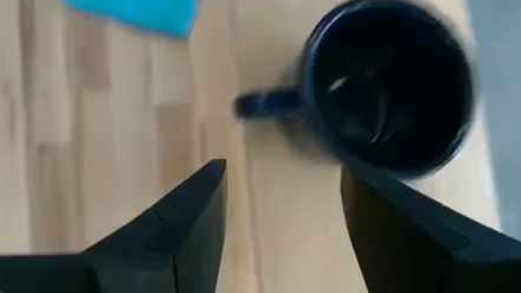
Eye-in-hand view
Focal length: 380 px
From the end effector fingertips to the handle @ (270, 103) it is 10.6 centimetres.
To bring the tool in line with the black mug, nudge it right.
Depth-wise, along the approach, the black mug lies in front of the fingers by 16.0 centimetres.
